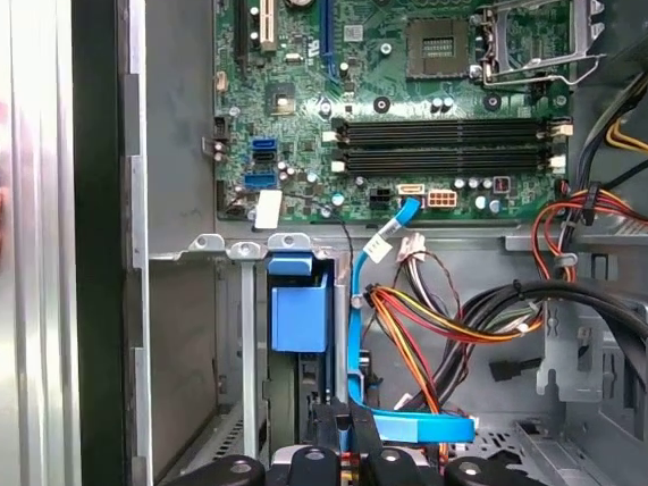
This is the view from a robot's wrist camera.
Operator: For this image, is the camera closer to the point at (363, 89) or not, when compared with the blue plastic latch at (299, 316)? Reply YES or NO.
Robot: NO
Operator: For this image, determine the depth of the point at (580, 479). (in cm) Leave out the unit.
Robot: 25.6
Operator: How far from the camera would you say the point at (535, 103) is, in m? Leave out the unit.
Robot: 0.308
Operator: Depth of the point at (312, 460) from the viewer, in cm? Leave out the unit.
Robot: 10.9
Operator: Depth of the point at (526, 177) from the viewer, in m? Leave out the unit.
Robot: 0.309
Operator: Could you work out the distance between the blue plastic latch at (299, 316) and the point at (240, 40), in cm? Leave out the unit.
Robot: 22.4
